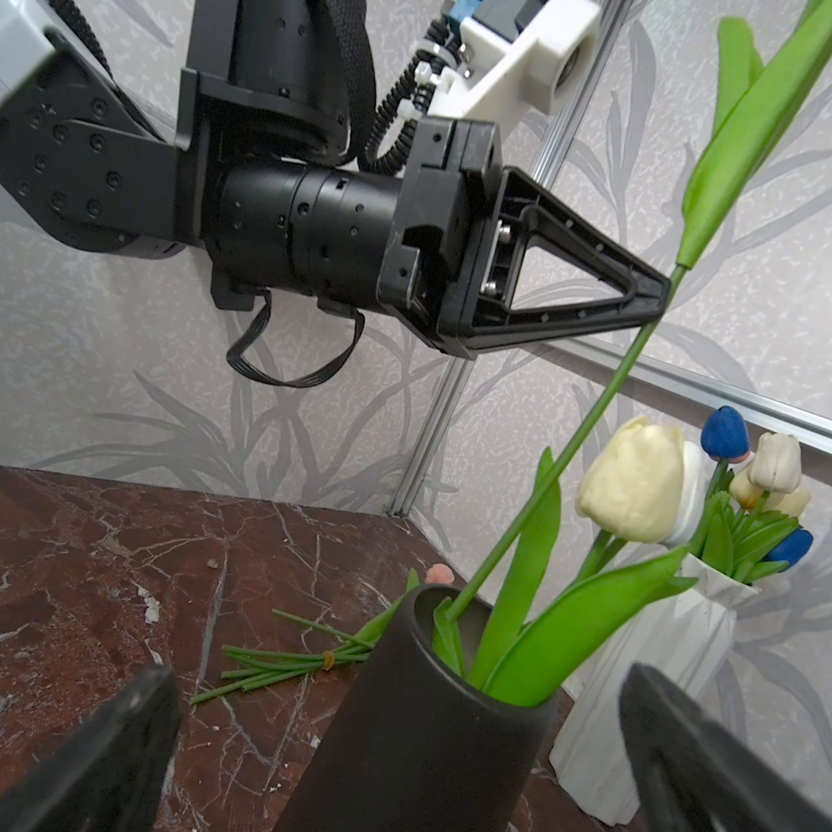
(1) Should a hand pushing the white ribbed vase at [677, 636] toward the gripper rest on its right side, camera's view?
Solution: Yes.
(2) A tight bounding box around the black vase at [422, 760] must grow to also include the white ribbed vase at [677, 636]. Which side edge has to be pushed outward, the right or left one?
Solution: Right.
